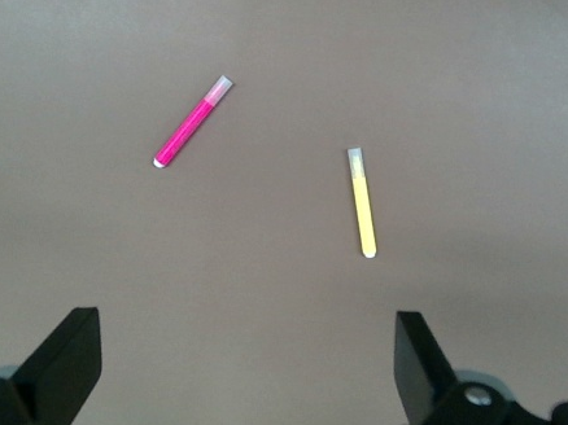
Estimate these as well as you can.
(1) How far does the TCP still need to travel forward to reach the level of the yellow pen seen at (355, 156)?
Solution: Approx. 0.430 metres.
(2) How far does the TCP still need to travel forward to reach the level of the magenta-pink pen seen at (223, 84)?
Solution: Approx. 0.431 metres.
(3) What move in the plane perpendicular to the gripper's axis makes the tool tip face the magenta-pink pen seen at (223, 84) head-on?
Solution: 0.057 metres to the left and 0.074 metres up should do it.
(4) Which way is the yellow pen seen at (355, 156) from the gripper, left or right?
Solution: That's right.
